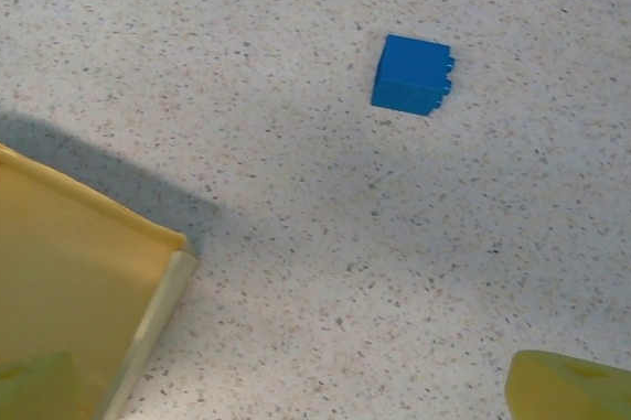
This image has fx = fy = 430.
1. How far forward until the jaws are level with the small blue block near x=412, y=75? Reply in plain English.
That'd be 19.3 centimetres.
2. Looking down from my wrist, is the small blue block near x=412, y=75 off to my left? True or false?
false
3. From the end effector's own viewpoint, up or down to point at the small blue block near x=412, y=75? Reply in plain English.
Camera frame says up.
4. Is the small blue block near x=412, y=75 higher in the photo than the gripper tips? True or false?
True.
